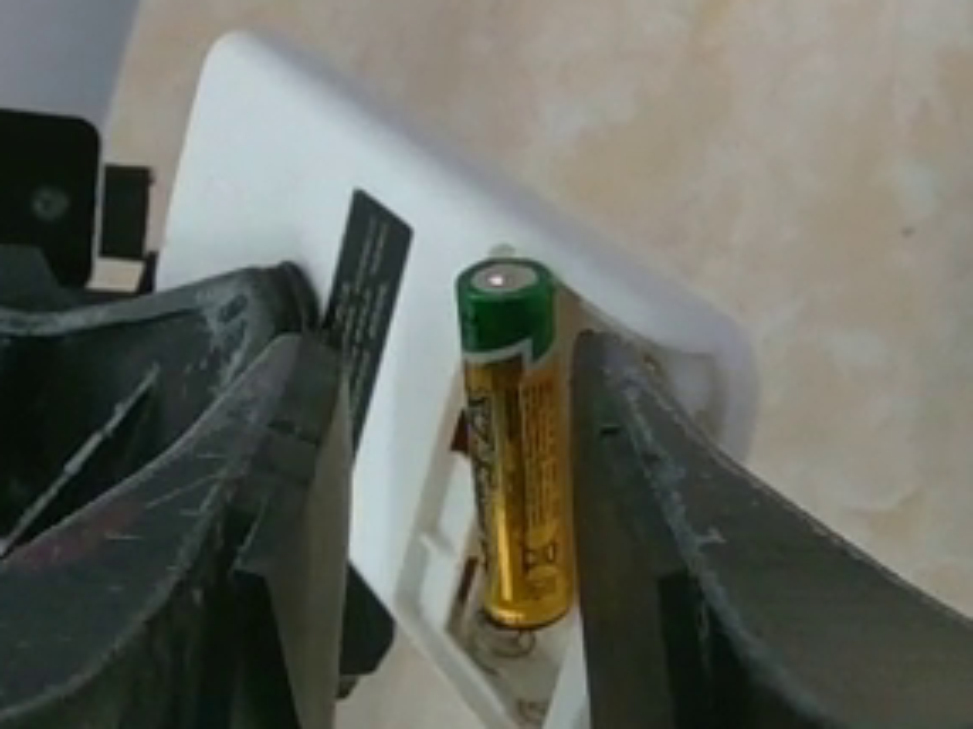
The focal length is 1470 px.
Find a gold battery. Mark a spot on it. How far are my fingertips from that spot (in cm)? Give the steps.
Where the fingertips would meet: pixel (453, 365), depth ≈ 14.9 cm
Gold battery: pixel (517, 388), depth ≈ 15.4 cm
Ahead = object depth − fingertip depth = 15.4 − 14.9 = 0.5 cm
Right of the fingertips ≈ 0.7 cm
Down from the fingertips ≈ 0.3 cm
Straight-line distance = √(ahead² + right² + down²) = √(0.5² + 0.7² + 0.3²) = 0.9 cm
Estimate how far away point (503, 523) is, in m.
0.158
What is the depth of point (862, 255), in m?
0.487
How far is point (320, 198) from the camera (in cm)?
20.4
